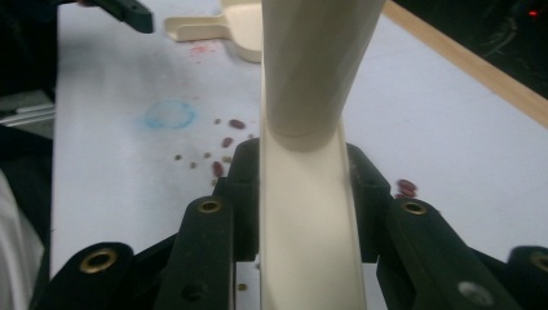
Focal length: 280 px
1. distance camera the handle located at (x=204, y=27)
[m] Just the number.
0.377
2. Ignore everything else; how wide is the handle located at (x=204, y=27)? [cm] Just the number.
3.2
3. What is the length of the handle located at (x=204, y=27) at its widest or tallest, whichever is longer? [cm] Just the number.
8.3
